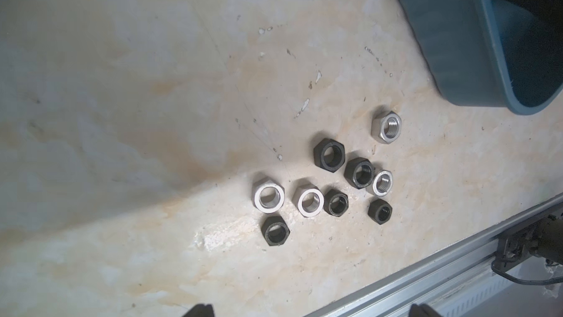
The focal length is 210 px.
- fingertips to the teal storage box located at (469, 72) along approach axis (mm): 117
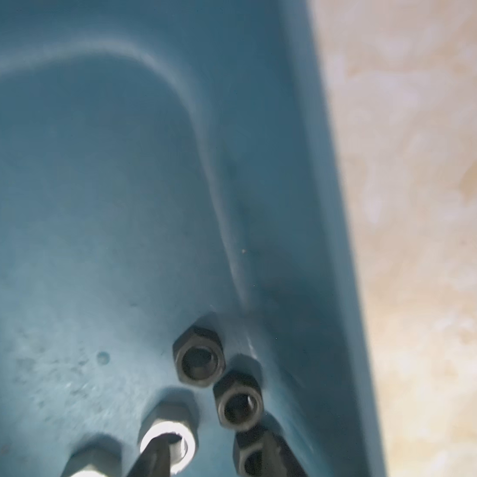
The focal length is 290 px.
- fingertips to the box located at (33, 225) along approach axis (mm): 46
